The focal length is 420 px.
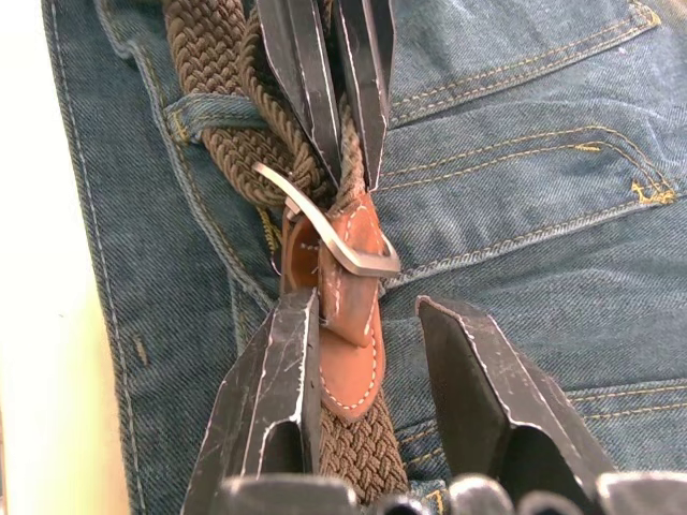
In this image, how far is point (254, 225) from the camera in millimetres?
138

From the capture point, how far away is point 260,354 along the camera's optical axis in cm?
6.9

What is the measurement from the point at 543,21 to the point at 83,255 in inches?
8.60

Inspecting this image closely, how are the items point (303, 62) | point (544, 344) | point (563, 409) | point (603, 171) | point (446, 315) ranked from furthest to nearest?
point (603, 171)
point (544, 344)
point (303, 62)
point (446, 315)
point (563, 409)

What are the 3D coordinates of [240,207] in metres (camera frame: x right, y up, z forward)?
(-0.034, 0.017, 0.139)

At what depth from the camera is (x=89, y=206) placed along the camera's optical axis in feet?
0.449

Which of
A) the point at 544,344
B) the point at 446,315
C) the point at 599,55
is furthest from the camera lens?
the point at 599,55

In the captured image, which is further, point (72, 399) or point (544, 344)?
point (544, 344)

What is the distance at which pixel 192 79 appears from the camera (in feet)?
0.450

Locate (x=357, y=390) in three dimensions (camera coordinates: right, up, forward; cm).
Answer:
(0.3, -3.3, 10.6)

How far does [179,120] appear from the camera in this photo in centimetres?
14.0

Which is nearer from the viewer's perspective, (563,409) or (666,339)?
(563,409)

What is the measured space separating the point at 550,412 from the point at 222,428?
47 millimetres

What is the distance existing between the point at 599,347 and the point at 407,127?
4.13 inches

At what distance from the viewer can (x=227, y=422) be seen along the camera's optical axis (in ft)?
0.199

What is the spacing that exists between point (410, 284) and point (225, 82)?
0.091 metres

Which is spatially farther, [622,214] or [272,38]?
[622,214]

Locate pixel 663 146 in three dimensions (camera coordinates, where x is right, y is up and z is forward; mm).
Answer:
(136, 48, 177)

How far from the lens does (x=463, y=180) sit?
155 millimetres

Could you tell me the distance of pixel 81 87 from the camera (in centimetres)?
15.0

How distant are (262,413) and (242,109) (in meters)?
0.104

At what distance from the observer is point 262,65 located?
120 mm
